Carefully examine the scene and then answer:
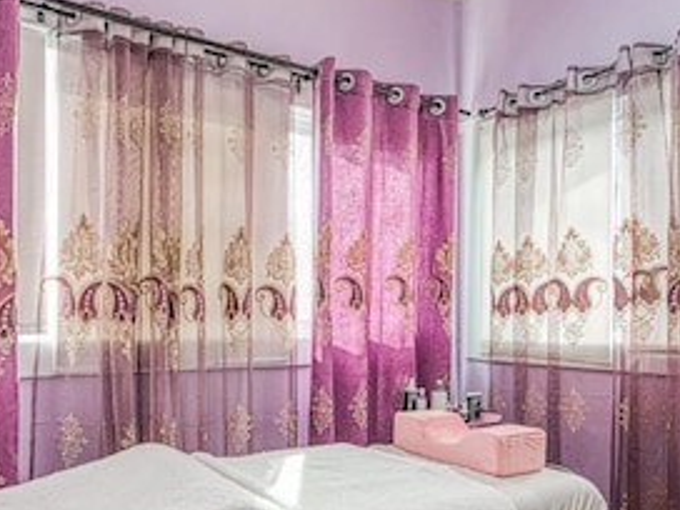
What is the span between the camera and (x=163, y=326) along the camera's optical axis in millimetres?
2120

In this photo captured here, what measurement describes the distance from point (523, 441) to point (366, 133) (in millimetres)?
1430

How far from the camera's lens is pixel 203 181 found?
2.28 meters

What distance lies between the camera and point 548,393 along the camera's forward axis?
2.63 m

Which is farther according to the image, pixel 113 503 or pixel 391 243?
pixel 391 243

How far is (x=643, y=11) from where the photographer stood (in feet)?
8.42

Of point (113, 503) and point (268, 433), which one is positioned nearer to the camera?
point (113, 503)

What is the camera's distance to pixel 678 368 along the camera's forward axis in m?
2.24

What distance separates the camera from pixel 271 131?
249cm

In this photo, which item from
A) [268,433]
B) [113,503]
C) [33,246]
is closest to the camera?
[113,503]

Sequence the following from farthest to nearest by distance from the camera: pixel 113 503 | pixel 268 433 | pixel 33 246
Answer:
pixel 268 433 → pixel 33 246 → pixel 113 503

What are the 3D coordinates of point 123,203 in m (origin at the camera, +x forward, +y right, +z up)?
(2.07, -0.73, 0.16)

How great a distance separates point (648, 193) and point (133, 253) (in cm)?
189

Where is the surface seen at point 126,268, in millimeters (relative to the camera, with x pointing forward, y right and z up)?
(2064, -723, -56)

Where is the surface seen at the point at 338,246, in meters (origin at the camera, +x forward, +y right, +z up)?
(2.61, -0.01, 0.02)

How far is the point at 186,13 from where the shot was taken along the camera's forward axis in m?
2.43

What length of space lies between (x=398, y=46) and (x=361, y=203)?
91 centimetres

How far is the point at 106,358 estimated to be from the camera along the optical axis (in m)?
2.00

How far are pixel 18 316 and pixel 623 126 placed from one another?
2.29 metres

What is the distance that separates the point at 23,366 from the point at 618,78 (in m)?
2.42

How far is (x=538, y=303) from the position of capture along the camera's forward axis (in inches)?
108

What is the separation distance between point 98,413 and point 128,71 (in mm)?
1148

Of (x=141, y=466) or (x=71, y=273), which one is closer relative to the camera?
(x=141, y=466)
